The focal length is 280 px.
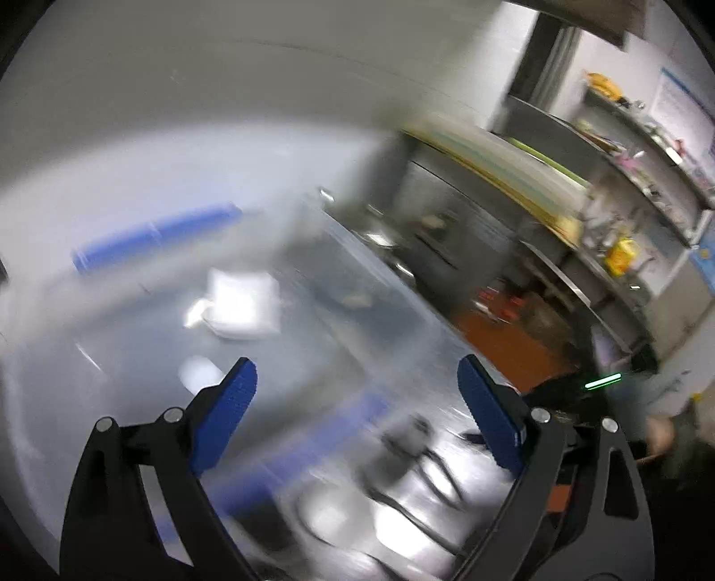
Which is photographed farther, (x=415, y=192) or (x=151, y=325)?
(x=415, y=192)

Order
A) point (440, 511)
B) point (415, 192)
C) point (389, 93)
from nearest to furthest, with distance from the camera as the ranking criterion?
point (440, 511) → point (389, 93) → point (415, 192)

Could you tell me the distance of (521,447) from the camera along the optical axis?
61 mm

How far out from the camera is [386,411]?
358mm

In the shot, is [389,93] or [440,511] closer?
[440,511]

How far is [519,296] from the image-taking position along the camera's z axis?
202.7 cm

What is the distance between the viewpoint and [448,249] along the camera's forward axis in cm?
50.8

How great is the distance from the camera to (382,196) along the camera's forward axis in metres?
0.58

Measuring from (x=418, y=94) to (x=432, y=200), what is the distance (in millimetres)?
222

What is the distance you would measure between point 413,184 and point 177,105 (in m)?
0.44

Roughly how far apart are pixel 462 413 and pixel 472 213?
341 millimetres

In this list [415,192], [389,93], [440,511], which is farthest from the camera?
[415,192]

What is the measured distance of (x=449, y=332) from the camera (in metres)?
0.50

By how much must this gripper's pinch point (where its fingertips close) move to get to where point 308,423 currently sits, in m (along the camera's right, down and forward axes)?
(-0.058, 0.135, 0.185)

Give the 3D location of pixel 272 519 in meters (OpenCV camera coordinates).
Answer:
(-0.091, 0.256, 0.215)

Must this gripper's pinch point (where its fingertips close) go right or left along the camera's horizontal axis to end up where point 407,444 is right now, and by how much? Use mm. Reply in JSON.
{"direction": "right", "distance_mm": 72}

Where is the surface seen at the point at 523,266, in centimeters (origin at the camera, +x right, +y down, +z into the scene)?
(139.9, -18.8, 197.8)

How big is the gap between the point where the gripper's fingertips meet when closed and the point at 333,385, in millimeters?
256

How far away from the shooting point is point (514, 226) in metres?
0.40

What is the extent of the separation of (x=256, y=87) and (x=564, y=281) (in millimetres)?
2173

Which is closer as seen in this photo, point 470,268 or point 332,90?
point 332,90

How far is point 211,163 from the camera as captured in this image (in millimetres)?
301

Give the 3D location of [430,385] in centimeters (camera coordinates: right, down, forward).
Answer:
(12.0, 15.4, 40.8)

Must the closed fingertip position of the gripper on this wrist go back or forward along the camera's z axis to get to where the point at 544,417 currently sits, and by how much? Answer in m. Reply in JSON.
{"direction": "back", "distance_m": 0.065}

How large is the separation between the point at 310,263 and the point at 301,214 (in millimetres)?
95

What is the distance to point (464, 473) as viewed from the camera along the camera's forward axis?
307mm

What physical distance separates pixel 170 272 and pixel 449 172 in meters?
0.50
